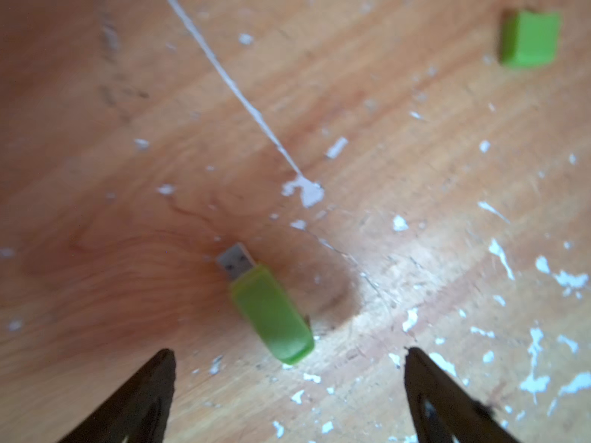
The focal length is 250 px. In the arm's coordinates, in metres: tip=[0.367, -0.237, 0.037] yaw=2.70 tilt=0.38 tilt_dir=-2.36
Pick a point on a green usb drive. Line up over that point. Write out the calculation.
Green usb drive: pixel (268, 313)
Spot straight below the gripper: (289, 355)
Error right in the picture ≈ -0.007 m
Error up in the picture ≈ 0.015 m
Picture right, in the arm's axes = (cos(yaw), sin(yaw)) = (cos(2.70), sin(2.70)) = (-0.904, 0.427)
Picture up, in the arm's axes = (-sin(yaw), cos(yaw)) = (-0.427, -0.904)
Move = error right · picture right + error up · picture up = -0.007 · (-0.904, 0.427) + 0.015 · (-0.427, -0.904) = (0.000, -0.017) m
Target = tip + move = (0.367, -0.237) + (0.000, -0.017) = (0.367, -0.254) m
Length of the move = √(0.000² + (-0.017)²) = 0.017 m
Already lined up (within 0.02 m)? 0.017 < 0.02, so yes
